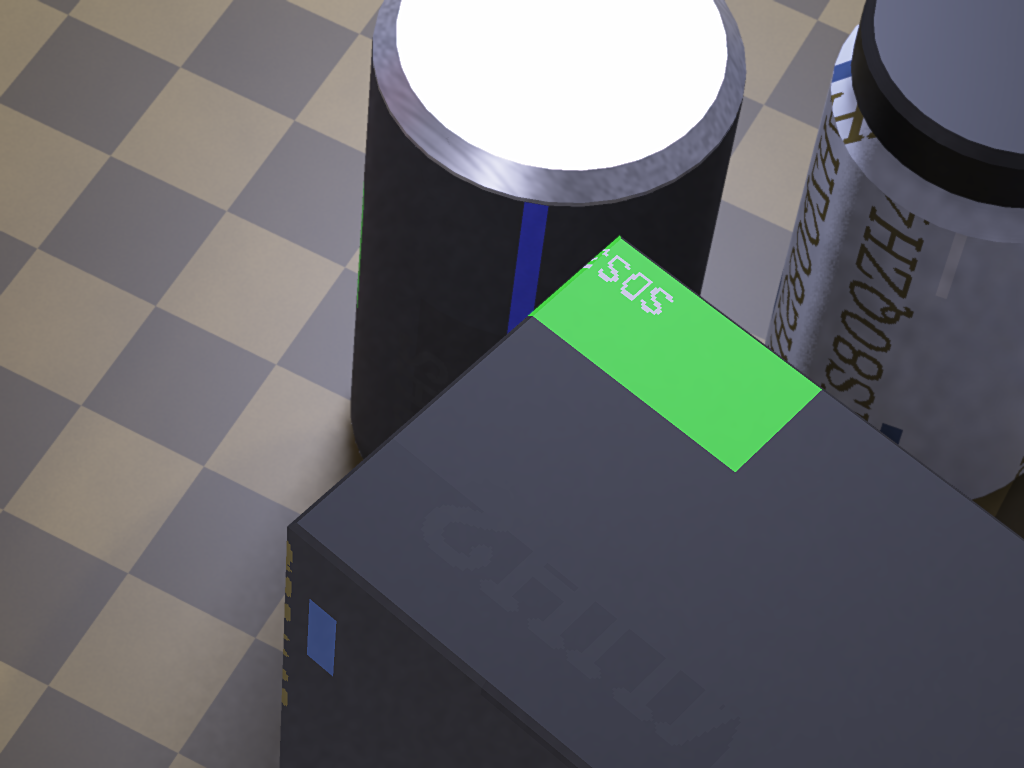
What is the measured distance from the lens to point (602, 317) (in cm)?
39.1

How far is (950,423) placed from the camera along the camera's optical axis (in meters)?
0.607

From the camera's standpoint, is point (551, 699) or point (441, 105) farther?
point (441, 105)

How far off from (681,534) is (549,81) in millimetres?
178

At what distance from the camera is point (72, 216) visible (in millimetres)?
663

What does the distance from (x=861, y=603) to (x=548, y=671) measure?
3.9cm

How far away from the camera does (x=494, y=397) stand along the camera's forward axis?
1.255 feet

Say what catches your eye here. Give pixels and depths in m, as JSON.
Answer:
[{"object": "can", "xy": [526, 170], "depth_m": 0.526}]

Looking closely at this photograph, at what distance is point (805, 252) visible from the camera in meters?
0.601

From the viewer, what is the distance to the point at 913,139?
1.805ft

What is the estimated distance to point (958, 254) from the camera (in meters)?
0.563

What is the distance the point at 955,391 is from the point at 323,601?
0.247 metres

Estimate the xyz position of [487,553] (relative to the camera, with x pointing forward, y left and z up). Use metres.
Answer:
(0.370, 0.003, -0.020)

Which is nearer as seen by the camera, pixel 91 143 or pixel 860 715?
pixel 860 715

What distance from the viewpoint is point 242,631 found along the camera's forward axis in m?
0.610

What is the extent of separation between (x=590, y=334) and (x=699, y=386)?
0.015 meters

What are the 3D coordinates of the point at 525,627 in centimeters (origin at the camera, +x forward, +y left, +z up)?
(36.4, -0.2, -2.9)

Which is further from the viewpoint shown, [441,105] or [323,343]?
[323,343]
